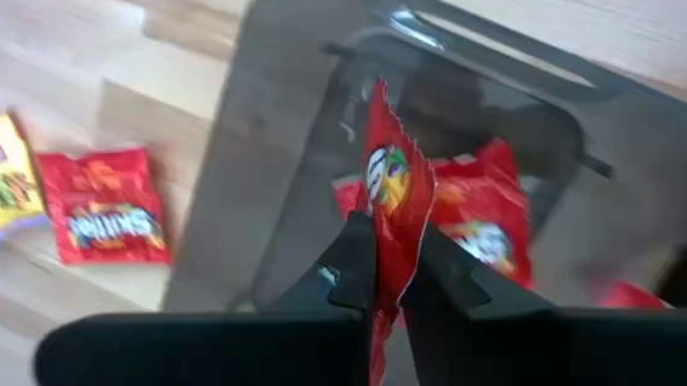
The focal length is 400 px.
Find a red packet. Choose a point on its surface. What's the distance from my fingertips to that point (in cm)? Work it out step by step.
Where the fingertips would meet: pixel (394, 233), depth ~ 10.9 cm
Red packet: pixel (102, 197), depth ~ 22.7 cm
Ahead = object depth - fingertip depth = 22.7 - 10.9 = 11.8 cm
Right of the fingertips ~ -15.7 cm
Down from the fingertips ~ -0.1 cm
Distance = sqrt(ahead**2 + right**2 + down**2) = sqrt(11.8**2 + (-15.7)**2 + (-0.1)**2) = 19.6 cm
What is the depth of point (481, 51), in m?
0.171
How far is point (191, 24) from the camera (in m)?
0.198
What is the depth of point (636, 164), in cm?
16.6
